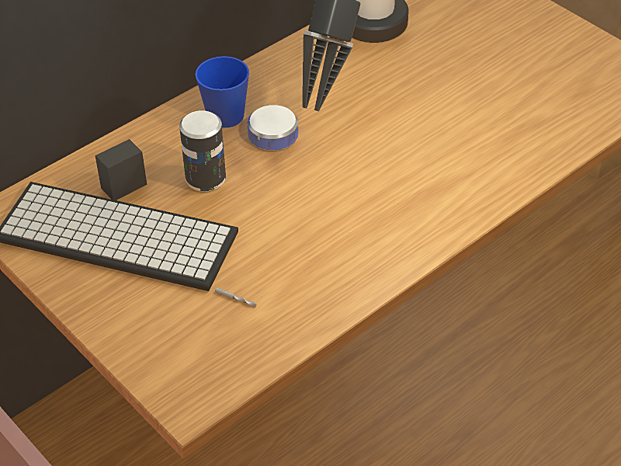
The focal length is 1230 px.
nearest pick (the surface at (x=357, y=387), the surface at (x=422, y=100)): the surface at (x=422, y=100)
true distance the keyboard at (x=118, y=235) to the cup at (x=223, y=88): 1.2 feet
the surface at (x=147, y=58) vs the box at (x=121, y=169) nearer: the box at (x=121, y=169)
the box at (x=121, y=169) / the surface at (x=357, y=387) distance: 3.6 feet
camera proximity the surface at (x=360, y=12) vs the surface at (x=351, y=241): the surface at (x=351, y=241)
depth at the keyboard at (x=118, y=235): 6.2 feet
